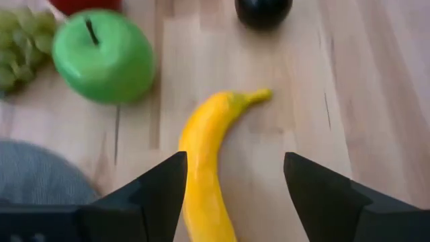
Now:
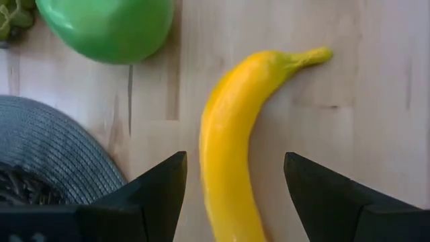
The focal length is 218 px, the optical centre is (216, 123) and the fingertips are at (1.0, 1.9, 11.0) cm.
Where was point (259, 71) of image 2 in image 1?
[222, 105]
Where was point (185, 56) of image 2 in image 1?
[165, 96]
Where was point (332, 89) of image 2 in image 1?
[276, 118]
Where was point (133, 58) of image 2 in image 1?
[124, 98]
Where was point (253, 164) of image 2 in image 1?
[222, 180]
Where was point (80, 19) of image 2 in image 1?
[86, 70]
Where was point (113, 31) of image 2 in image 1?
[111, 78]
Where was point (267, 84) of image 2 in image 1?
[228, 115]
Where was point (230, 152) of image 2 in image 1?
[202, 166]
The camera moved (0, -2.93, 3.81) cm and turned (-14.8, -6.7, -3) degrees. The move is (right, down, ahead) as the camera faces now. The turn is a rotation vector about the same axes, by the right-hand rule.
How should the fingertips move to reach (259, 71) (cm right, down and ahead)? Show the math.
In image 1: (222, 105)
Lens distortion: small
With the camera's turn undone = (222, 105) rotated by (14.8, 6.7, 3) degrees = (251, 46)
Shift in y = 46 - 71 = -25 px
Pixels from centre = 46 - 123 = -77 px
Depth = (focal length * move down - pixels from centre * move ahead) / shift = (218 * (-2.93) - (-77) * 3.81) / (-25) = (-638.74 - (-293.37)) / (-25) = -345.37 / (-25) = 13.8 cm
Right of the camera = (x - centre x) * depth / focal length = (259 - 216) * 13.8 / 218 = 2.7 cm
Down from the camera = (y - centre y) * depth / focal length = (71 - 123) * 13.8 / 218 = -3.3 cm
From the fingertips = (right, down, depth) - fingertips = (2.7, -3.3, 13.8) - (1.0, 1.9, 11.0) = (1.7, -5.2, 2.8) cm
Between the fingers? no
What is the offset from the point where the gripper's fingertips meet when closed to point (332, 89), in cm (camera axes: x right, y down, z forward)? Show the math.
In image 1: (276, 118)
Lens distortion: small
With the camera's turn undone = (276, 118) rotated by (14.8, 6.7, 3) degrees = (309, 63)
Shift in y = 63 - 89 = -26 px
Pixels from centre = 63 - 123 = -60 px
Depth = (focal length * move down - pixels from centre * move ahead) / shift = (218 * (-2.93) - (-60) * 3.81) / (-26) = (-638.74 - (-228.6)) / (-26) = -410.14 / (-26) = 15.8 cm
Right of the camera = (x - centre x) * depth / focal length = (332 - 216) * 15.8 / 218 = 8.4 cm
Down from the camera = (y - centre y) * depth / focal length = (89 - 123) * 15.8 / 218 = -2.5 cm
From the fingertips = (right, down, depth) - fingertips = (8.4, -2.5, 15.8) - (1.0, 1.9, 11.0) = (7.4, -4.4, 4.8) cm
Between the fingers? no
